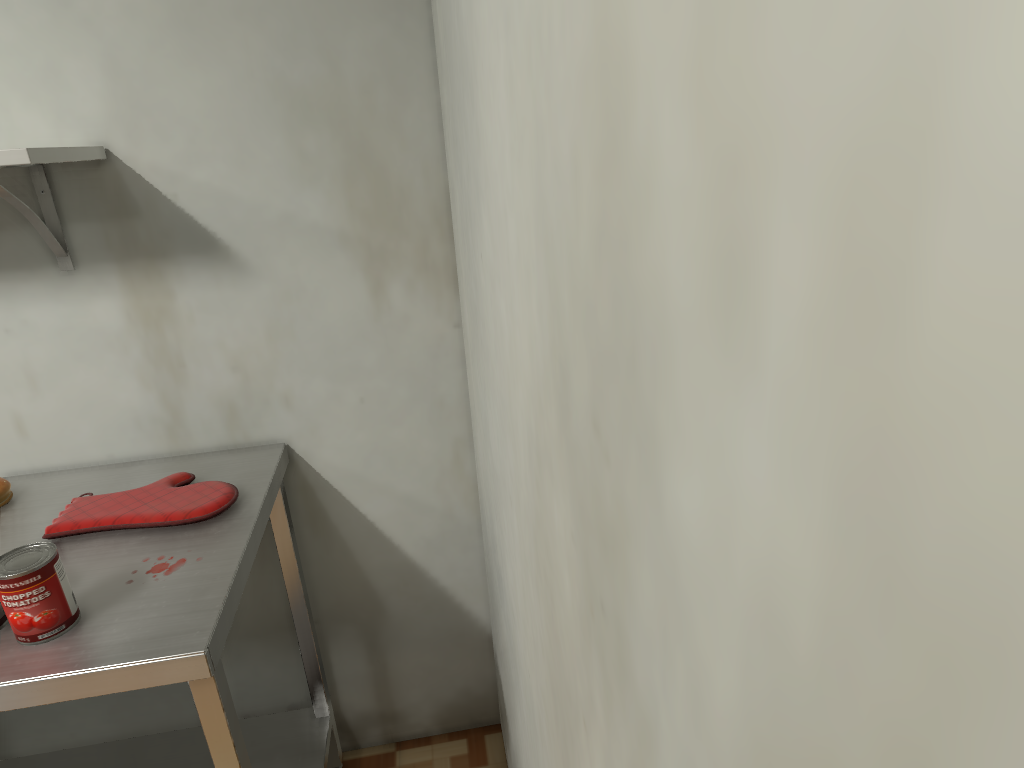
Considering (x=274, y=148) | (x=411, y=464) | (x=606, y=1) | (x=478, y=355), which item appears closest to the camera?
(x=606, y=1)

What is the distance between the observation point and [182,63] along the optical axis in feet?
3.75

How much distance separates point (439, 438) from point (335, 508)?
285mm

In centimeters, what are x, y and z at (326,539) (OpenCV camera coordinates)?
(-42.4, 35.5, 150.7)

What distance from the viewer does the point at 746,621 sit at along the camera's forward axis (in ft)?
0.60

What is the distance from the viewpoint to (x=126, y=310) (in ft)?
4.17

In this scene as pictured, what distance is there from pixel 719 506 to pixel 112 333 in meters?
1.38

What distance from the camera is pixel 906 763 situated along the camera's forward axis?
12.2 cm

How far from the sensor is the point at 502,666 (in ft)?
4.54

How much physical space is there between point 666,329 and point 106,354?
53.81 inches

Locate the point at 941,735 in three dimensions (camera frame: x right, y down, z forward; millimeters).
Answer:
(73, 60, 112)

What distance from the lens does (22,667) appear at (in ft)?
2.72

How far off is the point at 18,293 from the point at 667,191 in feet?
4.64

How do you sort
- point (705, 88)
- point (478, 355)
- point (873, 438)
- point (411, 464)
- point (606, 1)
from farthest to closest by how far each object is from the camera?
point (411, 464) → point (478, 355) → point (606, 1) → point (705, 88) → point (873, 438)

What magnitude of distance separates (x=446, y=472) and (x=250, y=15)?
0.96 meters

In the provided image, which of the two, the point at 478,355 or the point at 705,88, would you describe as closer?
the point at 705,88

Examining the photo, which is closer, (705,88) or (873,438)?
(873,438)

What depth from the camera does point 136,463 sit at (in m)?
1.36

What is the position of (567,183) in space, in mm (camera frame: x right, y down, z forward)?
(28, -100, 330)

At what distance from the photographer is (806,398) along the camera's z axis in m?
0.14

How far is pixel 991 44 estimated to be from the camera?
0.09 metres

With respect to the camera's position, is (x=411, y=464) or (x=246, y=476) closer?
(x=246, y=476)
